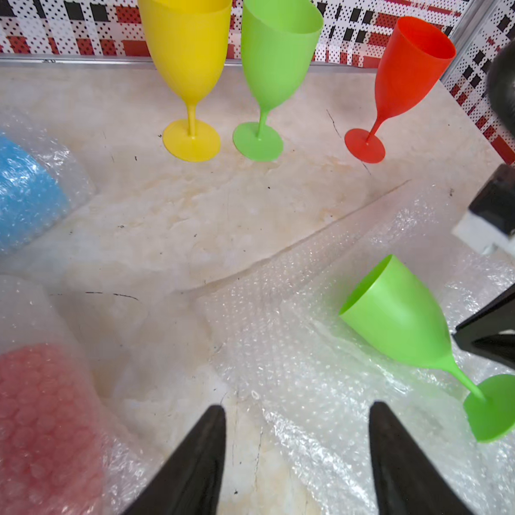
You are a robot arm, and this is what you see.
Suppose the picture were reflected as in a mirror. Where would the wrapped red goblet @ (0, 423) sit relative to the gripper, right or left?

Right.

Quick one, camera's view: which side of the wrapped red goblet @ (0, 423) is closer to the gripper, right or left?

Right.

